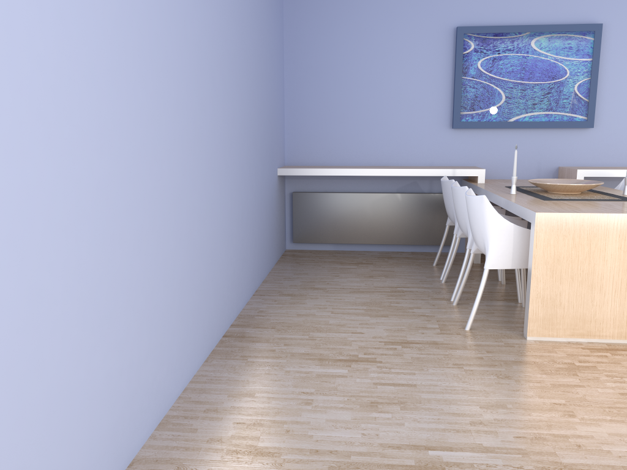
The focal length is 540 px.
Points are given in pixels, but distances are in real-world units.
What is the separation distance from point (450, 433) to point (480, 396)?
37 cm

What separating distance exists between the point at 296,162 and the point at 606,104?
9.51 ft

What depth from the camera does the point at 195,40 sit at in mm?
2532

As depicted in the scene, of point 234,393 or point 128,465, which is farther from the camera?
point 234,393

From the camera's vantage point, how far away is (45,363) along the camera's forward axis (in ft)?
4.52

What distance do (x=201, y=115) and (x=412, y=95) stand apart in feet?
9.71

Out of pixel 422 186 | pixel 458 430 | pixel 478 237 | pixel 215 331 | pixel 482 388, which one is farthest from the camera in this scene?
pixel 422 186

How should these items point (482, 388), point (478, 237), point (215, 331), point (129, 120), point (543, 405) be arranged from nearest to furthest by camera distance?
point (129, 120)
point (543, 405)
point (482, 388)
point (215, 331)
point (478, 237)

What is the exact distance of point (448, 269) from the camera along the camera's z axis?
13.7 feet

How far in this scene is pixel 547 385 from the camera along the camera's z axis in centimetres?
247

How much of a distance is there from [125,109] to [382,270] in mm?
3126

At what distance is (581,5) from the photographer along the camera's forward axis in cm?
482

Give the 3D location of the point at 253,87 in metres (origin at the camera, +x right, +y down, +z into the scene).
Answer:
(-0.42, -1.04, 3.83)

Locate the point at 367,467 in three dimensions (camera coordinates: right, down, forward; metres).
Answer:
(0.19, 0.80, 1.86)

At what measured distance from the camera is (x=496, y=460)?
6.25ft

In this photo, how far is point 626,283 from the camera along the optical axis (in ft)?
9.59

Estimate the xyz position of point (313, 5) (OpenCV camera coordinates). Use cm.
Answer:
(0, -213, 505)

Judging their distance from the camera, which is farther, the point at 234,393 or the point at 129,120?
the point at 234,393

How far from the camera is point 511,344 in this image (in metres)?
2.96

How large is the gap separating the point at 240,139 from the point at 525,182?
2686mm

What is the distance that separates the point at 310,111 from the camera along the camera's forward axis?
5.22 m

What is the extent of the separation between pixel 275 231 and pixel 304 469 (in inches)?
123

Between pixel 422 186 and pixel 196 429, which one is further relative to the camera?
pixel 422 186
